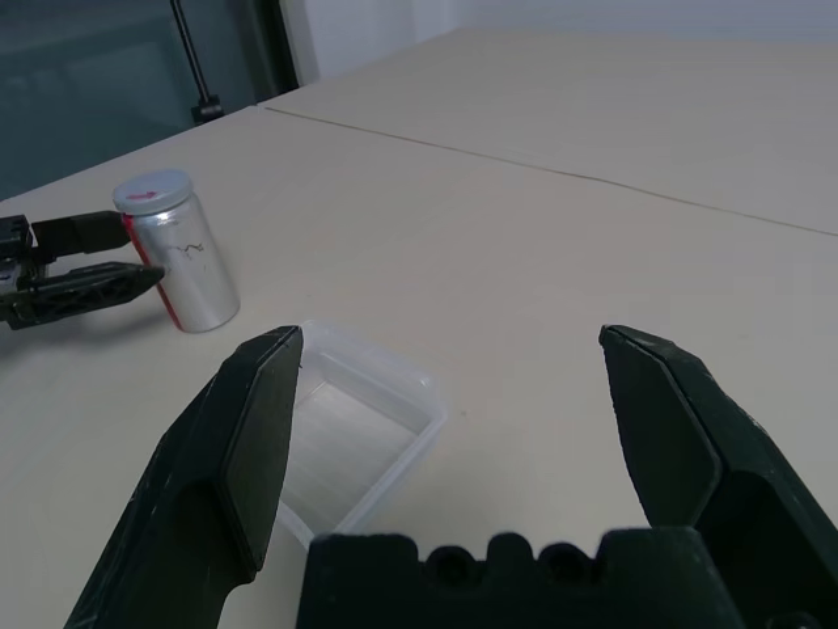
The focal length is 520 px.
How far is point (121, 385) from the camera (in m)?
0.370
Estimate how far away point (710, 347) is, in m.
0.327
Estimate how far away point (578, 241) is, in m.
0.437
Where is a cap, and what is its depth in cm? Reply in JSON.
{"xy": [159, 190], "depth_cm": 34.7}
